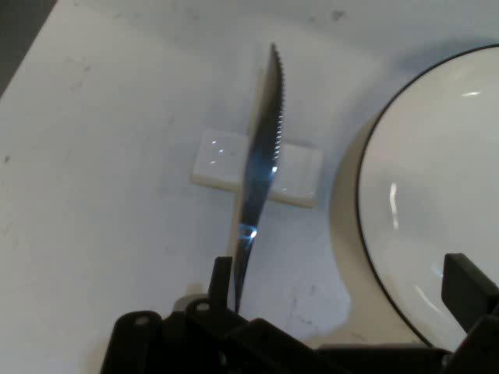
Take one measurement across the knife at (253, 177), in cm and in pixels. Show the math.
True size: about 1.7 cm
Opposite edges: (243, 175), (271, 181)
Apparent size = sqrt((271 - 243)^2 + (181 - 175)^2) = 29 px
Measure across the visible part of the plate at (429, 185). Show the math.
True size: about 14.4 cm
Opposite edges: (428, 70), (428, 341)
Apparent size = 341 - 70 = 271 px
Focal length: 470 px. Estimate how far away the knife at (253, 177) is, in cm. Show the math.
Depth = focal length * true size / apparent size = 470 * 1.7 / 29 = 27.6 cm
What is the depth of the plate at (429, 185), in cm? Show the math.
Depth = focal length * true size / apparent size = 470 * 14.4 / 271 = 25.0 cm
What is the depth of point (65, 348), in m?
0.264
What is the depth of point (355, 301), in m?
0.260
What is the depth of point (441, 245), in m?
0.261
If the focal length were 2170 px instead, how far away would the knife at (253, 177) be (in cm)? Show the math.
Depth = focal length * true size / apparent size = 2170 * 1.7 / 29 = 127.2 cm
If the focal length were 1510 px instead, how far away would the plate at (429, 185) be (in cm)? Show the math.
Depth = focal length * true size / apparent size = 1510 * 14.4 / 271 = 80.2 cm
